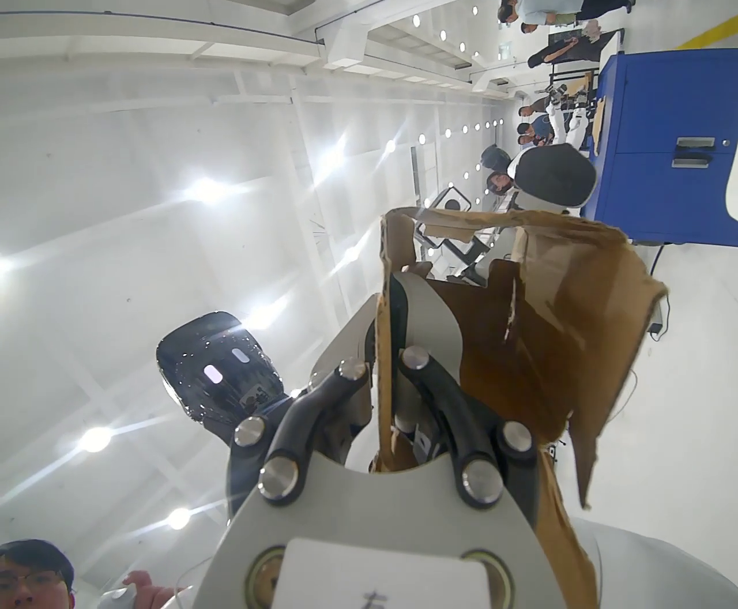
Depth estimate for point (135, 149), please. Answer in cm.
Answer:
279.8 centimetres, roughly.
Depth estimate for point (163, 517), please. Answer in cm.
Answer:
299.6 centimetres, roughly.
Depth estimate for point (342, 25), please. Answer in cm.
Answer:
374.2 centimetres, roughly.
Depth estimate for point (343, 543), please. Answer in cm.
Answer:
5.0 centimetres, roughly.
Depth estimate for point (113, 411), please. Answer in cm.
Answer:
276.2 centimetres, roughly.
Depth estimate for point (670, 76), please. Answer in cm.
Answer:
77.9 centimetres, roughly.
